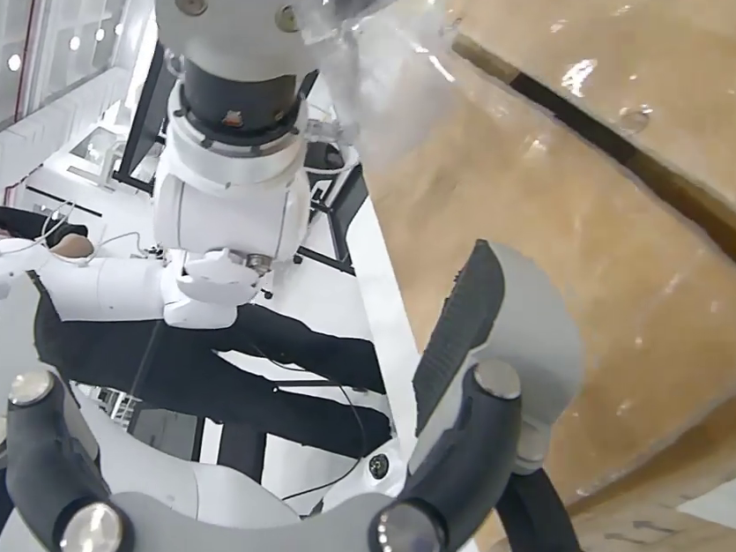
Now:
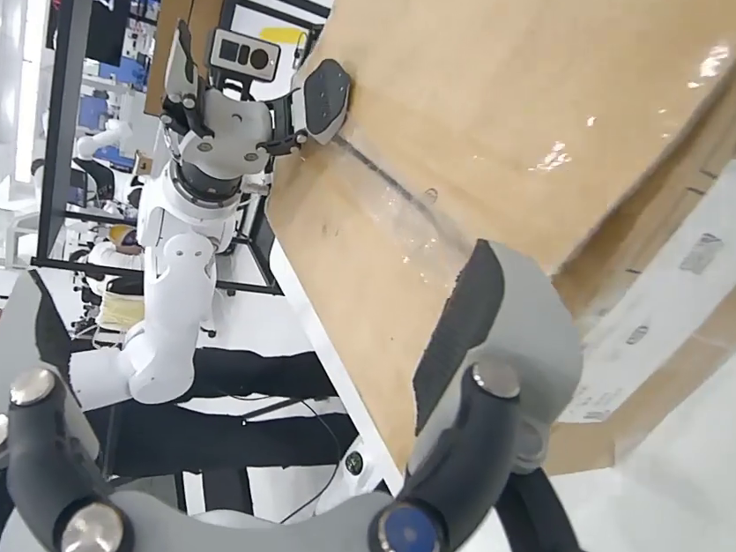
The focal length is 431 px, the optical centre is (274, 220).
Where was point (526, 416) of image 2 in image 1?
on the gripper
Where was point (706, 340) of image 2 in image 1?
out of view
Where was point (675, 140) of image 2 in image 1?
out of view
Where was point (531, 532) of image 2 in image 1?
on the gripper
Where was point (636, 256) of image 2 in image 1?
out of view
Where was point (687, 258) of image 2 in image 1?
out of view
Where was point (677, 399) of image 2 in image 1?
out of view
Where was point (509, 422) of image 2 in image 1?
on the gripper
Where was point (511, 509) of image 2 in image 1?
on the gripper
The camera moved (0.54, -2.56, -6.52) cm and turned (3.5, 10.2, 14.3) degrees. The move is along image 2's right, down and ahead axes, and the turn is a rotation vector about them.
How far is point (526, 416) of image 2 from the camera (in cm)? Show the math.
In image 1: it moves with the camera, so can't triangulate
Depth by eye ≈ 7.8 cm
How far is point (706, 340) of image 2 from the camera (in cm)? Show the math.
In image 1: out of view, so can't triangulate
Depth by eye ≈ 19.4 cm
